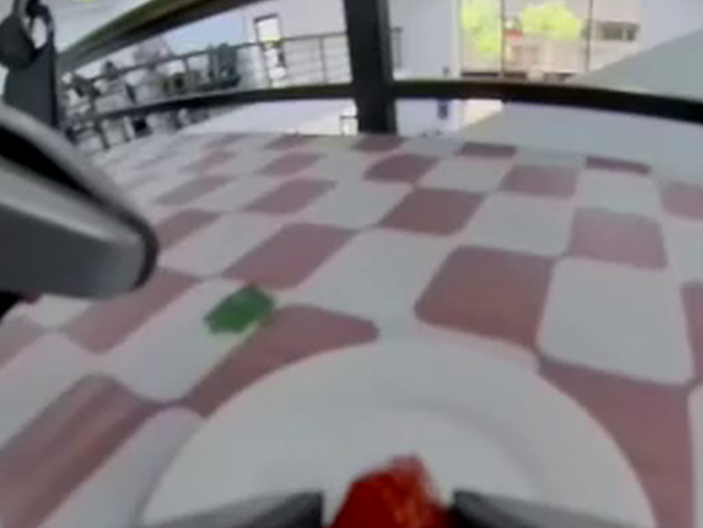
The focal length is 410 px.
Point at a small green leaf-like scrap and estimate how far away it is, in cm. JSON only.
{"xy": [241, 313], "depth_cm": 24.6}
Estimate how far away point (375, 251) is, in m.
0.292
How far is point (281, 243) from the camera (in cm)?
31.4
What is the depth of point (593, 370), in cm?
18.6
